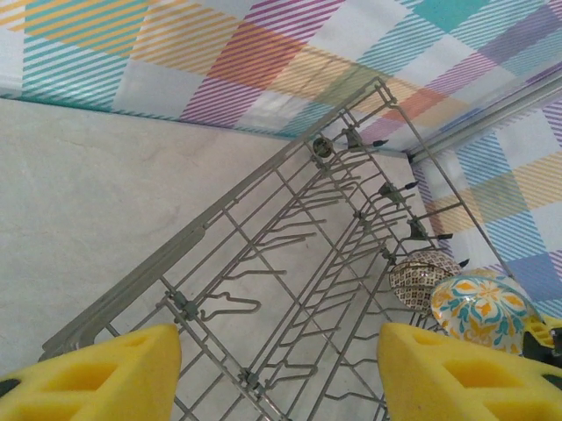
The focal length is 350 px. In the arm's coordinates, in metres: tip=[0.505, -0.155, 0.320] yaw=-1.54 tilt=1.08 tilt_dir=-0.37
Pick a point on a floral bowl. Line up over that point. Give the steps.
Floral bowl: at (479, 309)
Spot straight below the gripper: (83, 379)
Gap right in the image ≈ 0.352 m
Gap up in the image ≈ 0.071 m
Image right, in the arm's axes = (cos(yaw), sin(yaw)) = (cos(-1.54), sin(-1.54)) = (0.031, -1.000)
Image up, in the arm's axes = (-sin(yaw), cos(yaw)) = (1.000, 0.031)
Move = gap right × image right + gap up × image up = 0.352 × (0.031, -1.000) + 0.071 × (1.000, 0.031) = (0.082, -0.350) m
Goal = tip + move = (0.505, -0.155) + (0.082, -0.350) = (0.587, -0.505) m
Length of the move = √(0.082² + (-0.350)²) = 0.359 m
Lined up already (within 0.02 m)? 0.359 ≥ 0.02, so no
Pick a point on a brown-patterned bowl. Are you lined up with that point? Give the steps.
Brown-patterned bowl: at (421, 277)
Spot straight below the gripper: (83, 379)
Gap right in the image ≈ 0.382 m
Gap up in the image ≈ 0.133 m
Image right, in the arm's axes = (cos(yaw), sin(yaw)) = (cos(-1.54), sin(-1.54)) = (0.031, -1.000)
Image up, in the arm's axes = (-sin(yaw), cos(yaw)) = (1.000, 0.031)
Move = gap right × image right + gap up × image up = 0.382 × (0.031, -1.000) + 0.133 × (1.000, 0.031) = (0.145, -0.378) m
Goal = tip + move = (0.505, -0.155) + (0.145, -0.378) = (0.650, -0.533) m
Length of the move = √(0.145² + (-0.378)²) = 0.405 m
Lined up (within 0.02 m)? 0.405 ≥ 0.02, so no
